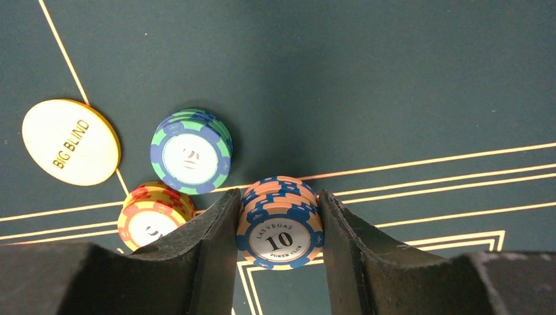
The spot at pixel column 385, row 23 sits 5.0 inches from the camera.
Between the spot at pixel column 348, row 247 and the spot at pixel column 366, row 167, the one that lies farther from the camera is the spot at pixel column 366, row 167.
A straight line from the spot at pixel column 61, row 290 to the spot at pixel column 366, row 167 would be 5.7 inches long.
The spot at pixel column 385, row 23 lies at a distance from the spot at pixel column 122, row 151 of about 5.7 inches.
The segment joining the spot at pixel column 348, row 247 and the spot at pixel column 149, row 19 has a length of 4.9 inches.
